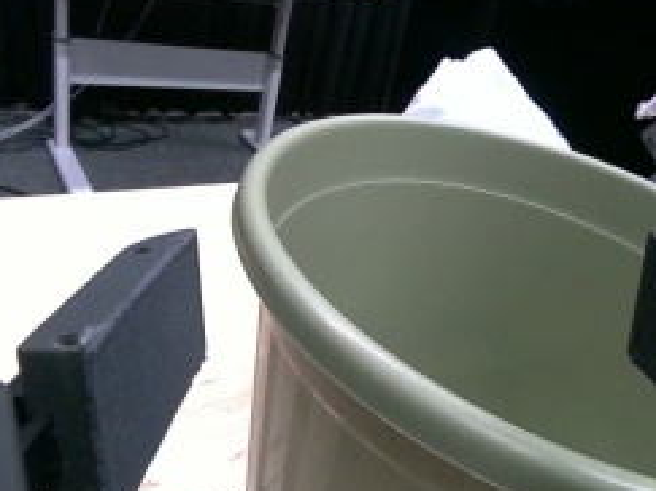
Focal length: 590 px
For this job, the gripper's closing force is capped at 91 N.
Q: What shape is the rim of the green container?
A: Round
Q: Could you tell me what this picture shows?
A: A green, round-rimmed container stands on a pale tabletop between dark gripper fingers, with a white crumpled item, a metal frame and dark curtains behind it.
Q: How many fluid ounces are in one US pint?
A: 16 fluid ounces
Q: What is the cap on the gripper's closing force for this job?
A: 91 N
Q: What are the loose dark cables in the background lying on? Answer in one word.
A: Floor
Q: please estimate depth for the spot at (279, 4)
Measure in meters. Roughly is fine.
A: 2.0 m
